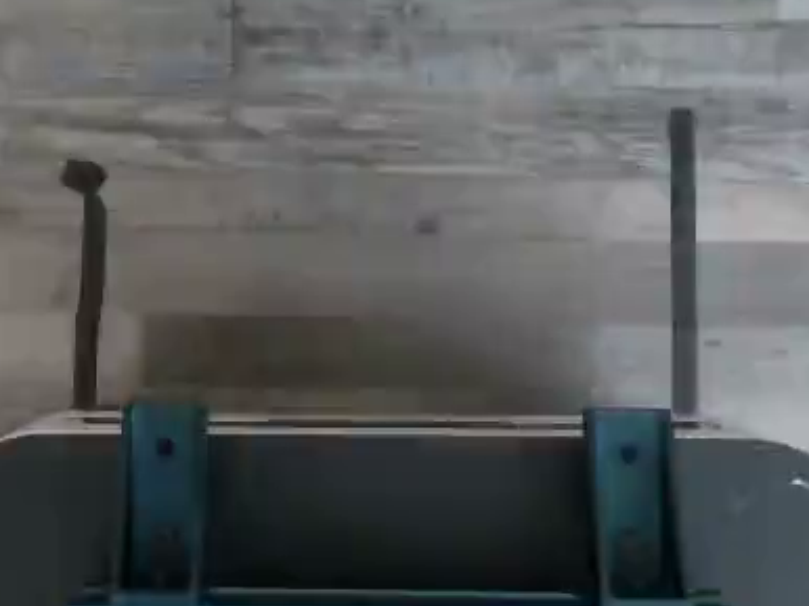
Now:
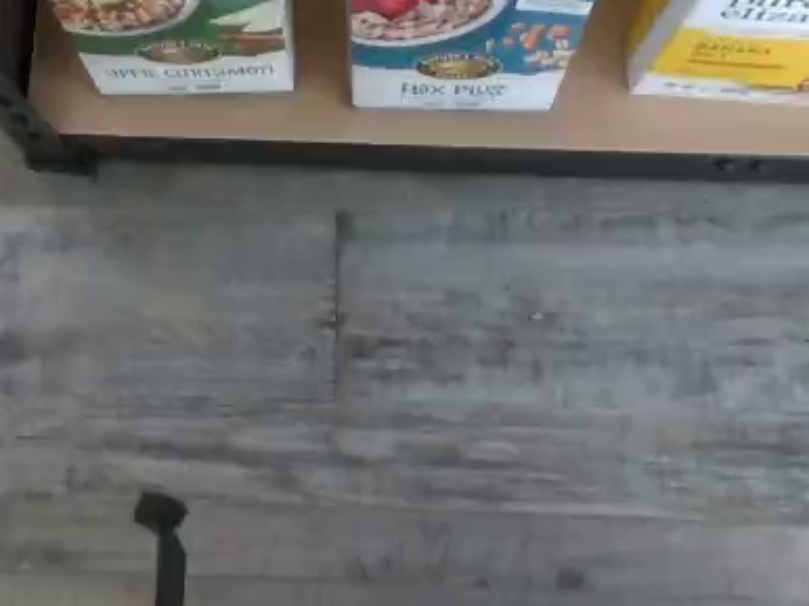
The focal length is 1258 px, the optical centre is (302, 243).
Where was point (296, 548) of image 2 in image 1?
[200, 204]
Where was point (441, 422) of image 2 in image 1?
[323, 99]
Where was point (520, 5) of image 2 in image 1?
out of view
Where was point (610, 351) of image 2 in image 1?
[468, 36]
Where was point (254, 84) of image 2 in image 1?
out of view
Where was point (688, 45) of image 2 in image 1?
out of view
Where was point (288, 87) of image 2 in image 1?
out of view
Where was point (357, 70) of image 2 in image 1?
out of view
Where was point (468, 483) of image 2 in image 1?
[345, 149]
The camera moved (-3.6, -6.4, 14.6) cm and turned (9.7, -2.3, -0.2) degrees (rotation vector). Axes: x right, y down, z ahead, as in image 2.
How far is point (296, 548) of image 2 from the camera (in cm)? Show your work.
Match in image 1: (200, 204)
Lens distortion: small
Without the rotation = (200, 204) rotated by (-9.7, 2.3, 0.2) degrees = (250, 418)
Parallax in y = 418 − 548 = -130 px
Pixels from centre = 418 − 243 = 175 px
Depth = (focal length × move down − pixels from centre × move ahead) ÷ parallax = (1258 × (-6.4) − 175 × 14.6) ÷ (-130) = (-8051.2 − 2555) ÷ (-130) = -10606.2 ÷ (-130) = 81.6 cm
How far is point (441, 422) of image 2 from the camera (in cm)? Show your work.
Match in image 1: (323, 99)
Lens distortion: small
Without the rotation = (323, 99) rotated by (-9.7, 2.3, 0.2) degrees = (374, 313)
Parallax in y = 313 − 422 = -109 px
Pixels from centre = 313 − 243 = 70 px
Depth = (focal length × move down − pixels from centre × move ahead) ÷ parallax = (1258 × (-6.4) − 70 × 14.6) ÷ (-109) = (-8051.2 − 1022) ÷ (-109) = -9073.2 ÷ (-109) = 83.2 cm
